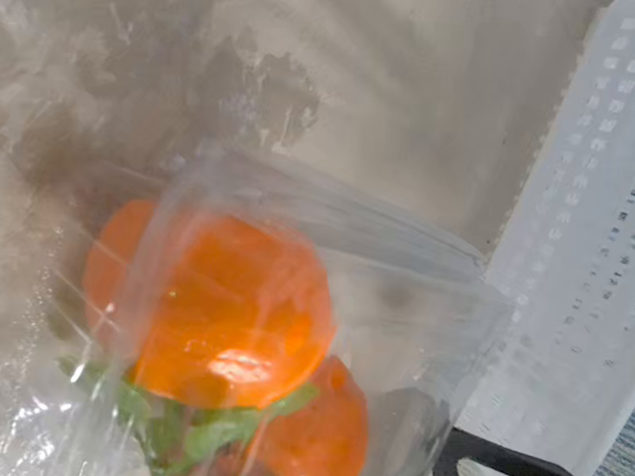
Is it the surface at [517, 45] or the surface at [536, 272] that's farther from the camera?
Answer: the surface at [536, 272]
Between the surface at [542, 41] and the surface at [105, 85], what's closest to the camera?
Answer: the surface at [105, 85]
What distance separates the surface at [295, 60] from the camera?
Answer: 194 mm
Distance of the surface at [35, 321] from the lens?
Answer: 142 mm
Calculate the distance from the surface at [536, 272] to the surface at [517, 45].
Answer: 142 mm
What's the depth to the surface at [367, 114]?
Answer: 242 mm
